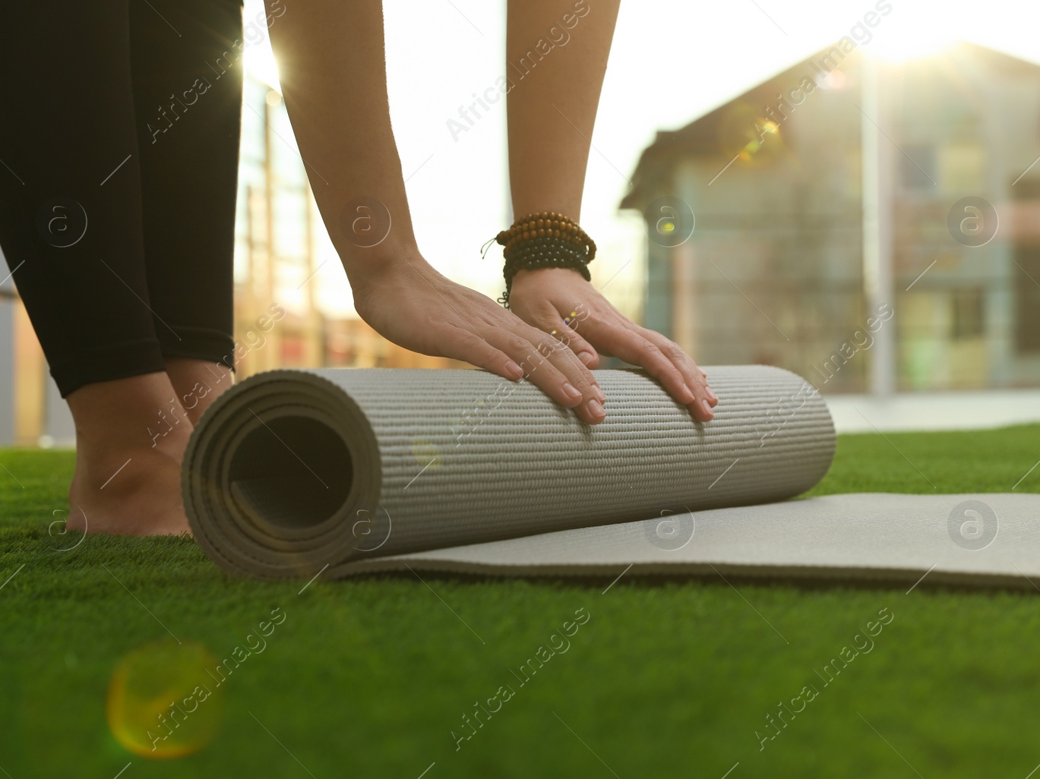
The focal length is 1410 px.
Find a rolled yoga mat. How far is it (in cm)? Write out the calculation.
Position in the image: (478, 458)
Opposite edges: (182, 483), (833, 434)
Apparent size = √((833 - 182)² + (483 - 434)²) = 653 px
Actual size ≈ 46.9 cm
Distance = focal length · actual size / apparent size = 1410 · 46.9 / 653 = 101.3 cm
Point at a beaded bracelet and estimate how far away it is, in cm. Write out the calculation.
Position in the image: (547, 230)
Opposite edges: (497, 234), (588, 235)
Apparent size = √((588 - 497)² + (235 - 234)²) = 91 px
Actual size ≈ 7.9 cm
Distance = focal length · actual size / apparent size = 1410 · 7.9 / 91 = 122.4 cm
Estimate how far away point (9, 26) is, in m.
1.126
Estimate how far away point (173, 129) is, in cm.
129.3
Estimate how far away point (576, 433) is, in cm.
106.6
